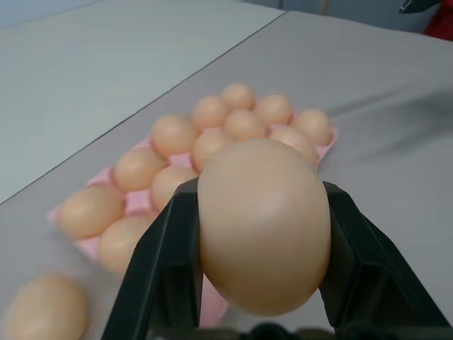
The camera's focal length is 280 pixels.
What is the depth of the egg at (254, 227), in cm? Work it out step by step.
Physical span ≈ 3.3 cm
Opposite edges: (199, 230), (329, 225)
Span in the image = √((329 − 199)² + (230 − 225)²) = 130 px
Distance from the camera = focal length × physical span / span in the image = 280 × 3.3 / 130 = 7.1 cm
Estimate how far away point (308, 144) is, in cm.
22.9
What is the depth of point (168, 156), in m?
0.23
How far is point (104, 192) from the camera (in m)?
0.19
